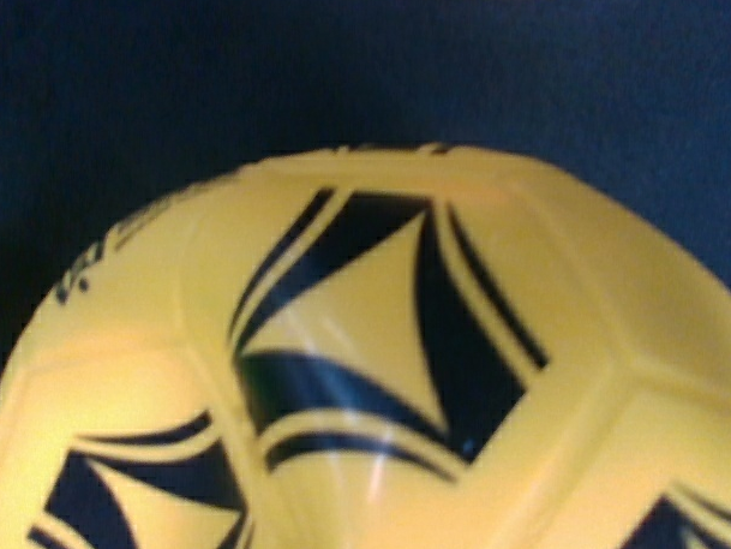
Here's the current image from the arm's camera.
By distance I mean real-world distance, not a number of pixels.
the spot at (x=708, y=103) → the spot at (x=604, y=109) length = 3 centimetres
real distance the spot at (x=43, y=17) to the spot at (x=139, y=7) = 3 centimetres
distance from camera to the spot at (x=139, y=7) = 23 centimetres
lens-to-spot at (x=708, y=103) distance = 22 centimetres
